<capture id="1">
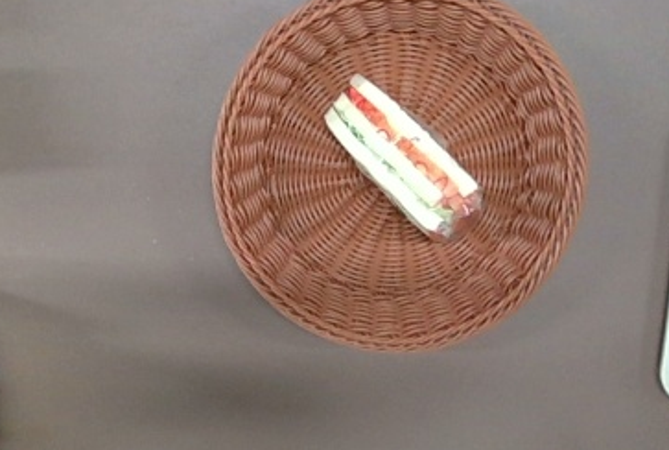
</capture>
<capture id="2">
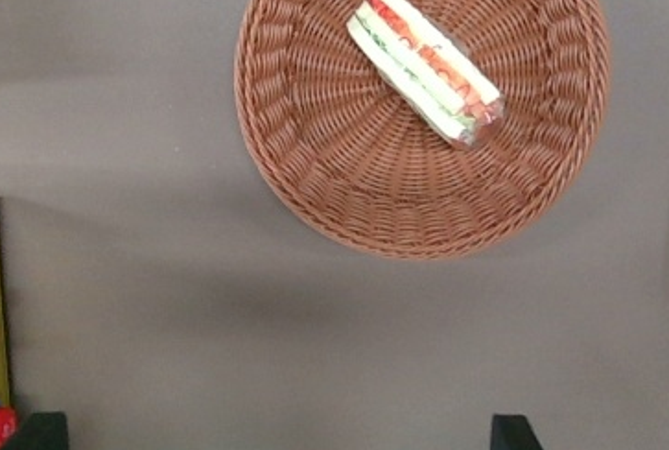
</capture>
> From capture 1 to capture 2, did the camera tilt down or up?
down
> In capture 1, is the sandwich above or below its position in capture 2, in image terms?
below
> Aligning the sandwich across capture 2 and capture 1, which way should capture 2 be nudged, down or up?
down
